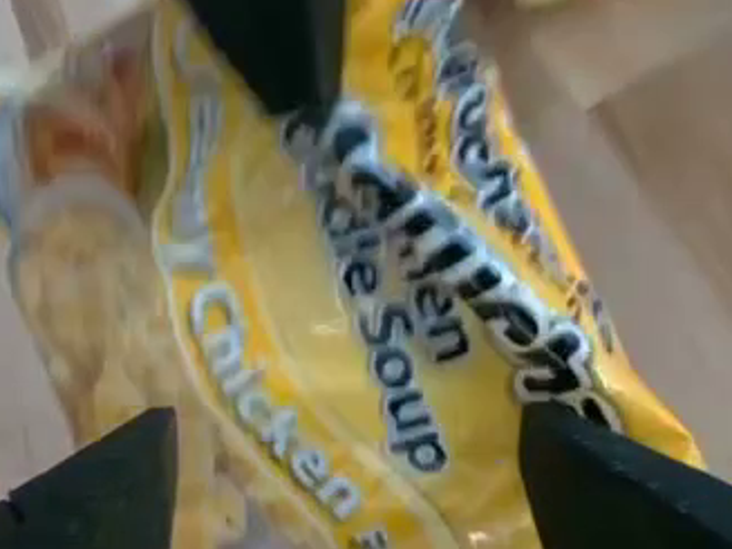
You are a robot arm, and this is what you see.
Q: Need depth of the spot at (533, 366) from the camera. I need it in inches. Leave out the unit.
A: 4.2
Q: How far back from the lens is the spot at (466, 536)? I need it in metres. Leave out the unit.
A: 0.117
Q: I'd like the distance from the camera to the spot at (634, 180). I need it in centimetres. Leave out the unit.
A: 16.8
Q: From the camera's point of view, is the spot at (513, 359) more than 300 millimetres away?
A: No
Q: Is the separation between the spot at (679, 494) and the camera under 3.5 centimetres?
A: No
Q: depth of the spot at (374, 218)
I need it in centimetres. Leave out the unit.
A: 11.0
